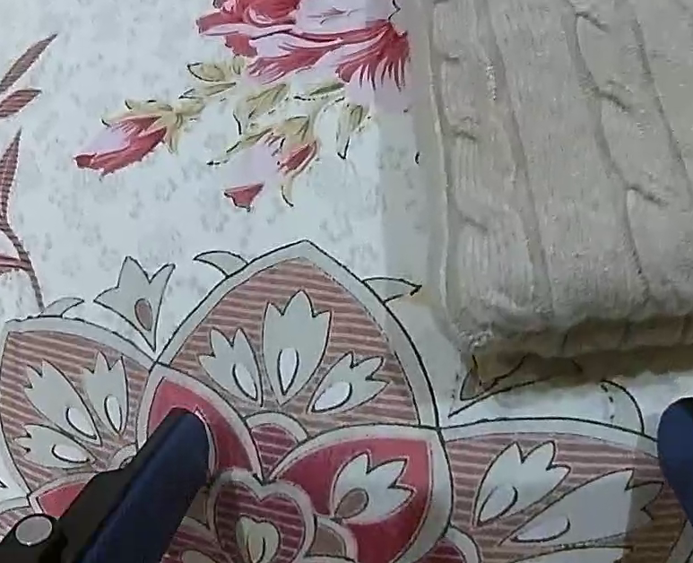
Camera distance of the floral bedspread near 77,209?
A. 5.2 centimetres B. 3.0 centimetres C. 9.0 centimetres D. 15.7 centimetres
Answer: D
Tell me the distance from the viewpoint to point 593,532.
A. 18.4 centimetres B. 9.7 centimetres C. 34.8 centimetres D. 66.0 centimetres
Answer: B
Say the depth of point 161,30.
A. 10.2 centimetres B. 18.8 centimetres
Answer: B
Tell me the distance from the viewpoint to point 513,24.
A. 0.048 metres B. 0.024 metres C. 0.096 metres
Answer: C
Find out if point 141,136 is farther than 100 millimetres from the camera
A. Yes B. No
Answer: A
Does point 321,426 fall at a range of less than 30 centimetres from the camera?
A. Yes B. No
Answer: A
